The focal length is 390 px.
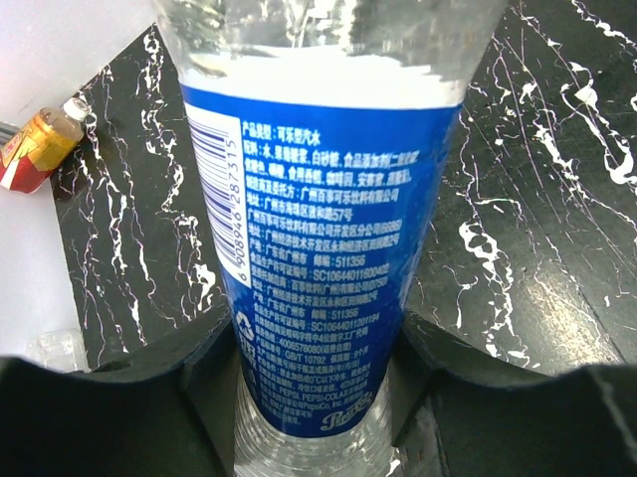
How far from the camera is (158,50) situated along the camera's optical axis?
0.579 metres

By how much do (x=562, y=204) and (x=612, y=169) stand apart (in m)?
0.047

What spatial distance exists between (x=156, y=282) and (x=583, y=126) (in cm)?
50.9

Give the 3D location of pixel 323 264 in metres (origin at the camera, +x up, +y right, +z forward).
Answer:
(-0.004, 0.001, 0.070)

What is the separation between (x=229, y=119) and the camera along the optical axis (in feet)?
0.204

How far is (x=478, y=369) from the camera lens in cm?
7.0

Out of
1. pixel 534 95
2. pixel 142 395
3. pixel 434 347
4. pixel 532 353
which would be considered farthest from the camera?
pixel 534 95

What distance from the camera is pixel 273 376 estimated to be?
0.090 meters

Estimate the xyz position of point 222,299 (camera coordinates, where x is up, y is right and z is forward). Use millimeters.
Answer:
(-70, -118, 469)

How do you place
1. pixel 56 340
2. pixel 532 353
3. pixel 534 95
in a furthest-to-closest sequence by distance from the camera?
pixel 56 340 > pixel 534 95 > pixel 532 353

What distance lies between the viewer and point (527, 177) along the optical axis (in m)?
0.353

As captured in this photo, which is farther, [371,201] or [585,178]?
[585,178]

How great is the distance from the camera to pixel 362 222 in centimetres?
6.6

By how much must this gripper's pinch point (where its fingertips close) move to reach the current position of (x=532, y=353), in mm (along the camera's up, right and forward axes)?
(-77, 186, 183)

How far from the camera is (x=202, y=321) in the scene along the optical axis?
0.337ft

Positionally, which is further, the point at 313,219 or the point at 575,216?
the point at 575,216

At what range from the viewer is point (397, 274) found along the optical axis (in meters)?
0.078

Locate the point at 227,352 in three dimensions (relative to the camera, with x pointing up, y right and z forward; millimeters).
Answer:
(-27, -23, 94)

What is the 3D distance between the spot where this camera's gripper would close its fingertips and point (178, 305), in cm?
39.4

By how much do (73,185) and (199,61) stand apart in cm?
67.5

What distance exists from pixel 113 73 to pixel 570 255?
0.679 metres

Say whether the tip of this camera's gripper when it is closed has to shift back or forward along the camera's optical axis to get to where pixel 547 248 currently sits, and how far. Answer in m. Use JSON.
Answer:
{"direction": "forward", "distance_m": 0.189}

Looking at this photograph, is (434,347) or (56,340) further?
(56,340)

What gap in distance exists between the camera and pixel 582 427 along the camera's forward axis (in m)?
0.036

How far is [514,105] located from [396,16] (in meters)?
0.371

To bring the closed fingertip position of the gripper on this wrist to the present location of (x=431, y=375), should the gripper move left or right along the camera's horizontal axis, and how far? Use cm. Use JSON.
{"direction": "right", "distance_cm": 2.2}

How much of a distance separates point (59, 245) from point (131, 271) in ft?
0.574
